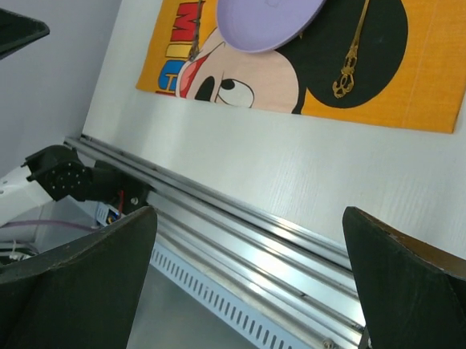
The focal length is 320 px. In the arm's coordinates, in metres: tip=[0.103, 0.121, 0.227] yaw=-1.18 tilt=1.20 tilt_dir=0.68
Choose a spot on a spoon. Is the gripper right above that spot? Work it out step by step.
Spoon: pixel (342, 86)
Going straight down, the gripper lands at: (376, 227)
Error right in the picture ≈ -0.024 m
Error up in the picture ≈ 0.166 m
Picture right, in the arm's axes = (cos(yaw), sin(yaw)) = (cos(-1.18), sin(-1.18)) = (0.381, -0.925)
Picture up, in the arm's axes = (-sin(yaw), cos(yaw)) = (0.925, 0.381)
Move = error right · picture right + error up · picture up = -0.024 · (0.381, -0.925) + 0.166 · (0.925, 0.381) = (0.144, 0.085) m
Goal = tip + move = (0.103, 0.121) + (0.144, 0.085) = (0.247, 0.206) m
Length of the move = √(0.144² + 0.085²) = 0.167 m
Lined up (within 0.02 m)? 0.167 ≥ 0.02, so no
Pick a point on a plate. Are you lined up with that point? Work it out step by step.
Plate: pixel (265, 7)
Going straight down, the gripper lands at: (376, 227)
Error right in the picture ≈ -0.130 m
Error up in the picture ≈ 0.324 m
Picture right, in the arm's axes = (cos(yaw), sin(yaw)) = (cos(-1.18), sin(-1.18)) = (0.381, -0.925)
Picture up, in the arm's axes = (-sin(yaw), cos(yaw)) = (0.925, 0.381)
Move = error right · picture right + error up · picture up = -0.130 · (0.381, -0.925) + 0.324 · (0.925, 0.381) = (0.250, 0.244) m
Goal = tip + move = (0.103, 0.121) + (0.250, 0.244) = (0.353, 0.365) m
Length of the move = √(0.250² + 0.244²) = 0.349 m
Lined up (within 0.02 m)? 0.349 ≥ 0.02, so no
